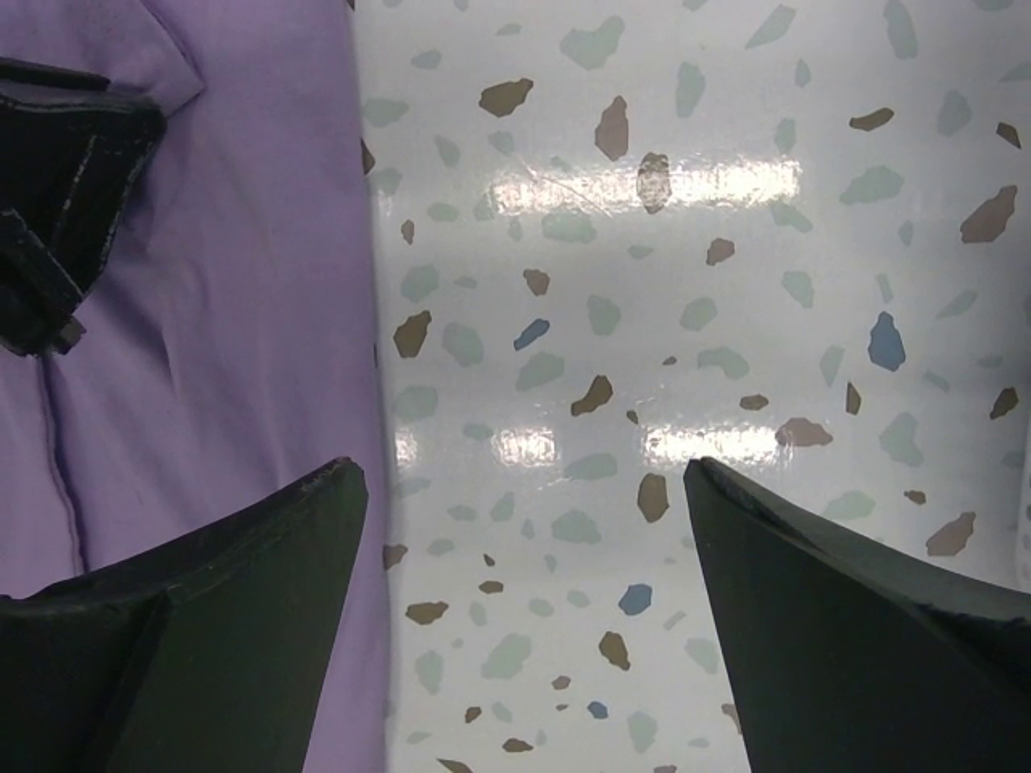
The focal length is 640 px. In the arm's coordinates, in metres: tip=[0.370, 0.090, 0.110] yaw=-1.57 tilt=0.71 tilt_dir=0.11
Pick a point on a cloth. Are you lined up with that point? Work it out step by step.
Cloth: pixel (219, 374)
Going straight down, the gripper lands at: (551, 400)
Offset right in the picture ~ -0.131 m
Offset up in the picture ~ 0.010 m
Picture right, in the arm's axes = (cos(yaw), sin(yaw)) = (cos(-1.57), sin(-1.57)) = (0.001, -1.000)
Picture up, in the arm's axes = (-sin(yaw), cos(yaw)) = (1.000, 0.001)
Move = offset right * picture right + offset up * picture up = -0.131 * (0.001, -1.000) + 0.010 * (1.000, 0.001) = (0.010, 0.131) m
Target = tip + move = (0.370, 0.090) + (0.010, 0.131) = (0.380, 0.221) m
Distance to move = sqrt(0.010**2 + 0.131**2) = 0.131 m
Lined up (within 0.02 m)? 0.131 >= 0.02, so no
